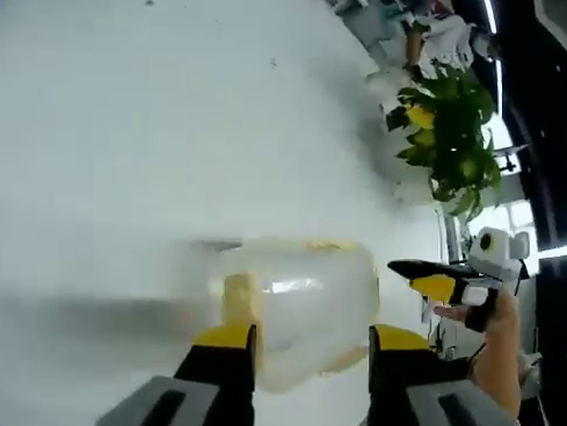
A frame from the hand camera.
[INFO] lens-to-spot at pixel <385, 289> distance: 17.8 in
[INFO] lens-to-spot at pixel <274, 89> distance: 12.1 in
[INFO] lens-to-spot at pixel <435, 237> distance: 40.6 in
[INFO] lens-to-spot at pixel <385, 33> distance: 69.9 in
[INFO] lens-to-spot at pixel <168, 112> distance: 7.5 in
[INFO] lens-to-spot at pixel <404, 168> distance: 19.6 in
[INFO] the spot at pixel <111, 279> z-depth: 5.3 in
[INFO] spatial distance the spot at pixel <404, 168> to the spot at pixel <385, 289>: 10.7 in
